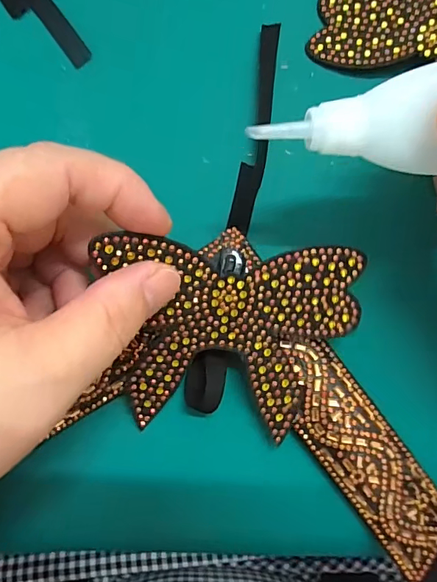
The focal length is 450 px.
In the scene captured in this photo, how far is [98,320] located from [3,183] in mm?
42

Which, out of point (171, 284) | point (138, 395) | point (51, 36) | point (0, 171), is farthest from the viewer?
point (51, 36)

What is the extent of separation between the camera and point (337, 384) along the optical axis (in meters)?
0.173

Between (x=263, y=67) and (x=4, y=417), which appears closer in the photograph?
(x=4, y=417)

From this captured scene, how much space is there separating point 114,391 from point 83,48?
0.141 metres

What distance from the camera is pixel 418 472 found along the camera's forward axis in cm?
17.4

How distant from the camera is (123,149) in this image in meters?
0.192

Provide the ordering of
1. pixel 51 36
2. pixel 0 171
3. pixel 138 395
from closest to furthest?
pixel 0 171
pixel 138 395
pixel 51 36

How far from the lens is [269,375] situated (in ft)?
0.557

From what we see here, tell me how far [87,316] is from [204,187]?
9.1cm

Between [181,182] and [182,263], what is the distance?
0.058m

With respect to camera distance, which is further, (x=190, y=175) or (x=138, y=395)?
(x=190, y=175)

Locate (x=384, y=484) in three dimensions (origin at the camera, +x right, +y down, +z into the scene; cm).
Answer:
(6.2, 7.3, 17.1)

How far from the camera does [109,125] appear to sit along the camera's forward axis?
19.2cm

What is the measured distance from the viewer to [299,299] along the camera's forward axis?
6.45 inches

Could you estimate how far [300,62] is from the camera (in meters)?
0.193

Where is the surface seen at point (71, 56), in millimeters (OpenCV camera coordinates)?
(-61, -97, 189)

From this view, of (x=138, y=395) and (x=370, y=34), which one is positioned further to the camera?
(x=370, y=34)

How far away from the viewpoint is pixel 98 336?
12.5 cm

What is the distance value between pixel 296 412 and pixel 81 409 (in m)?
0.081

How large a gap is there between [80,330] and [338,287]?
0.091 m

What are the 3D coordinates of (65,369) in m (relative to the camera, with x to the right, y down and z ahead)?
(-0.039, 0.020, 0.116)

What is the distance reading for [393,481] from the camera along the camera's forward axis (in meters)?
0.171
